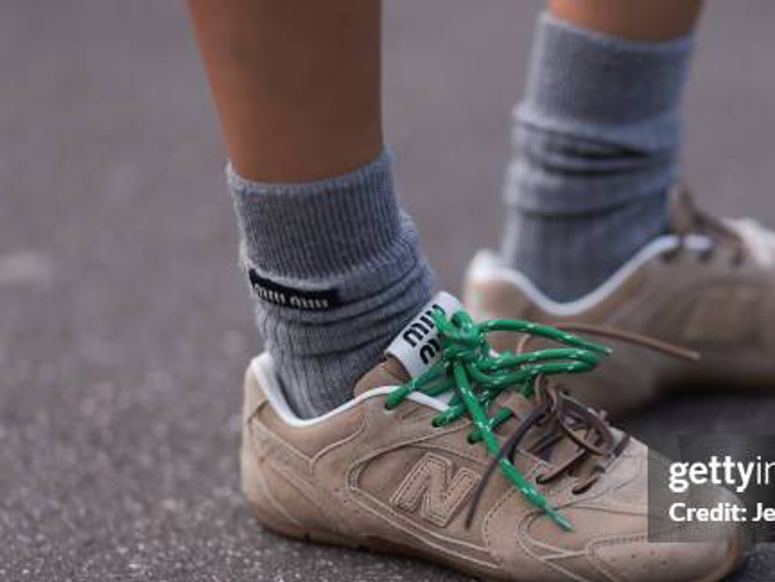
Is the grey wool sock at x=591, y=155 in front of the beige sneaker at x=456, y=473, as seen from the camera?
Nope
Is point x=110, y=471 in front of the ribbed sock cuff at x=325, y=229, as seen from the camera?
Nope
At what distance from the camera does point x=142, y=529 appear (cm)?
That's 107.2 centimeters.
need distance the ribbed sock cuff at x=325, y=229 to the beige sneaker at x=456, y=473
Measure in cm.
Somewhere around 13.6 centimeters.
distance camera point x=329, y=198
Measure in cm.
I'd estimate 93.9 centimeters.
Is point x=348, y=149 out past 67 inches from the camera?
Nope
